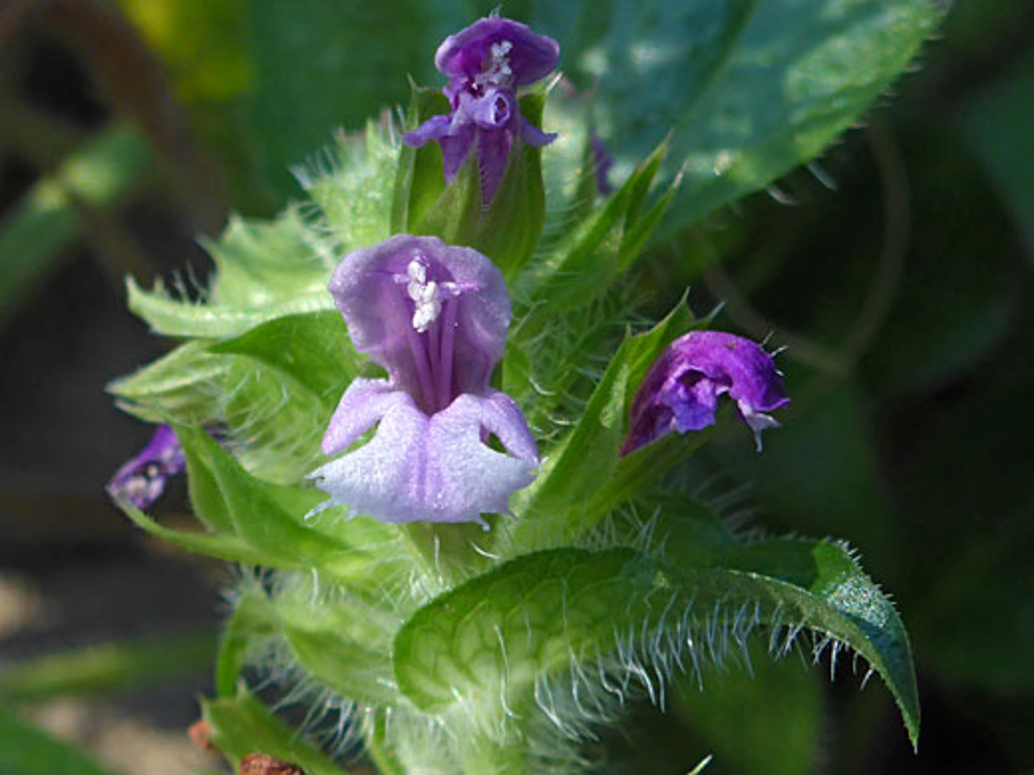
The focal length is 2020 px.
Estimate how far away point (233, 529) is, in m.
0.083
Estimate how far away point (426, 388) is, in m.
0.078
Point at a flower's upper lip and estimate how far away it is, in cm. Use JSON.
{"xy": [396, 312], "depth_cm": 7.7}
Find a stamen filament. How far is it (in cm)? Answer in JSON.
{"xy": [446, 350], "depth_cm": 7.8}
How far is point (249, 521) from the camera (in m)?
0.081
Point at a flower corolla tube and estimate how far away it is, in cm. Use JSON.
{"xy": [426, 388], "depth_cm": 7.8}
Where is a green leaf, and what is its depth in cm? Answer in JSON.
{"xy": [645, 609], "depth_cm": 8.2}
